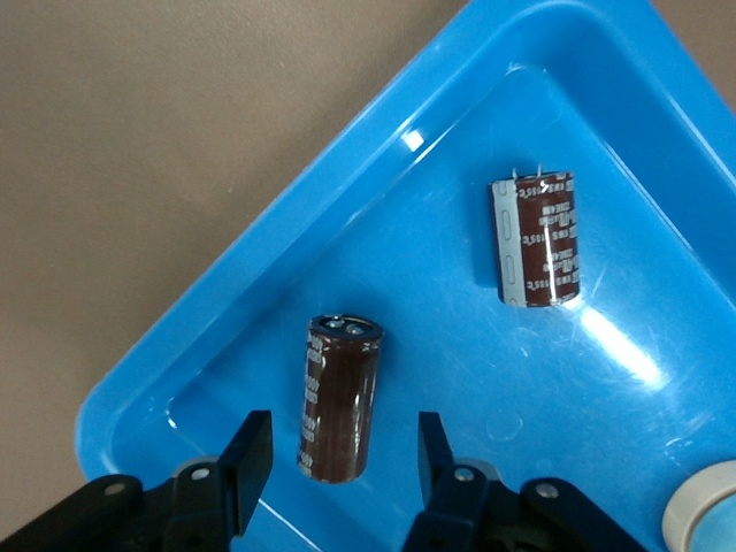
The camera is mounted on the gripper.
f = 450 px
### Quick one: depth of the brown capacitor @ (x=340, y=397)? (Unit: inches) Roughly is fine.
Maybe 7 in.

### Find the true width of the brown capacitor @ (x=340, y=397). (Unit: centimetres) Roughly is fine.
roughly 3 cm

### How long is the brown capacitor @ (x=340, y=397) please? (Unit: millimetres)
Somewhere around 67 mm.

